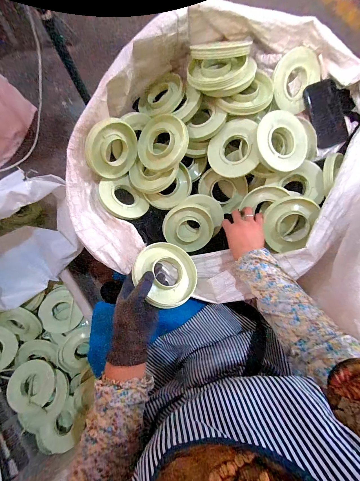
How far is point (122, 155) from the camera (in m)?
0.480
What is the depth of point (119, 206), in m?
0.530
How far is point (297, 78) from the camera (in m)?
0.513
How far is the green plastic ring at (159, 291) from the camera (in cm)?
42.8
